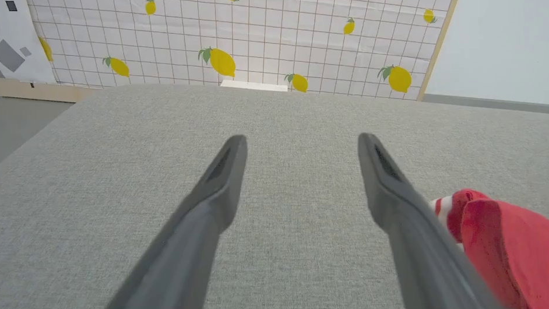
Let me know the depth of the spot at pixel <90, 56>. 92.5 cm
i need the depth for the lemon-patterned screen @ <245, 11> 80.6 cm
